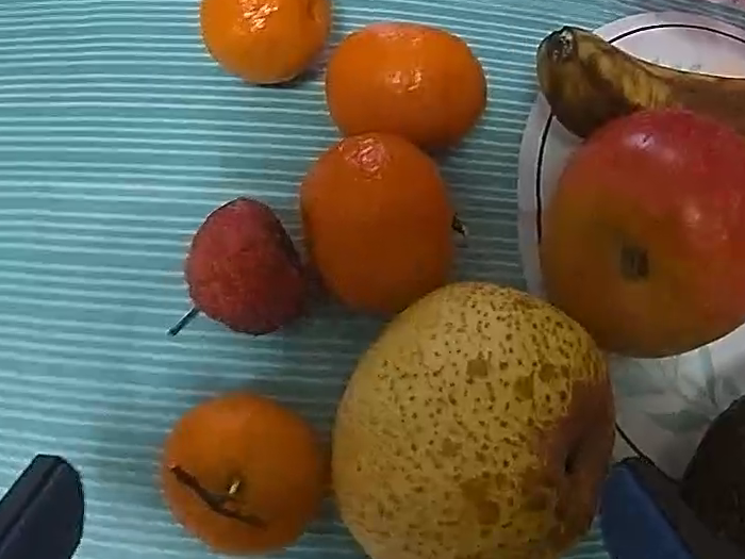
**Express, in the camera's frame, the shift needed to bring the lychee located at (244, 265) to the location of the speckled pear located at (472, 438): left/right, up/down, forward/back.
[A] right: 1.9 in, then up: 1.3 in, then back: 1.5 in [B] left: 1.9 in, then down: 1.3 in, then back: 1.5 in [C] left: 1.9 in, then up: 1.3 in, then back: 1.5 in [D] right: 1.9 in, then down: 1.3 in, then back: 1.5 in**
D

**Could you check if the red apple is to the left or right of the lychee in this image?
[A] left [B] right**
B

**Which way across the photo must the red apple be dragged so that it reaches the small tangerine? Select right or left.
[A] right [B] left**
B

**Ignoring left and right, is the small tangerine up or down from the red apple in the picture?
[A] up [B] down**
B

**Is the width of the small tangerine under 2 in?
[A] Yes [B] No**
A

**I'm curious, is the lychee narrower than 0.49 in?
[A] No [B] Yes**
A

